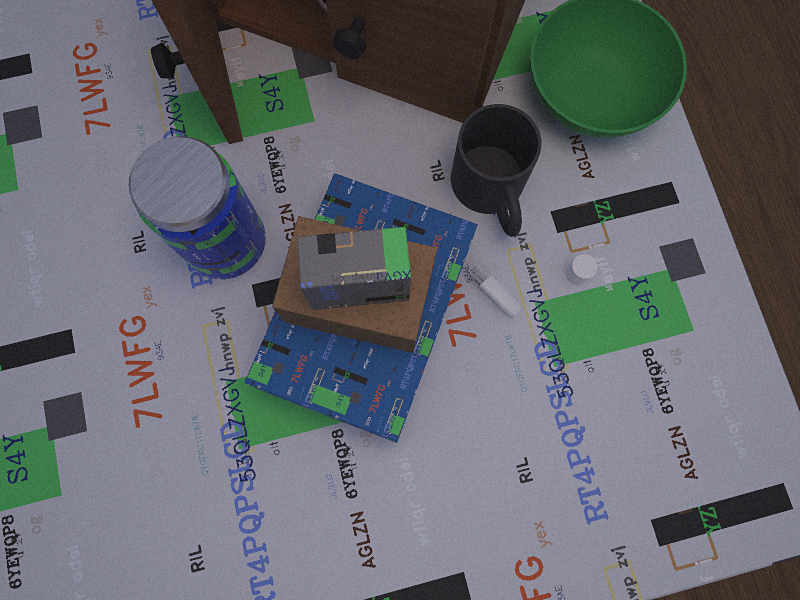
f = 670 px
| true distance the bowl at pixel (607, 66) to point (273, 469) | 19.3 inches |
| the jar at pixel (197, 206)/the mug at pixel (495, 154) closer to camera | the jar |
| range to point (180, 343) | 23.5 inches |
| the bowl at pixel (607, 66) camera range | 25.8 inches |
| point (433, 146) distance from lens | 25.2 inches |
